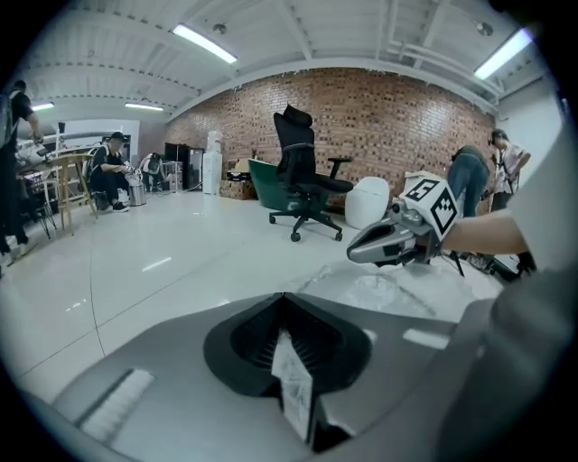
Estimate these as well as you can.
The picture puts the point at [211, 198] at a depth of 2.15m.
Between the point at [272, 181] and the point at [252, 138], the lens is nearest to the point at [272, 181].
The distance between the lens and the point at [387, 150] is 1.48m.
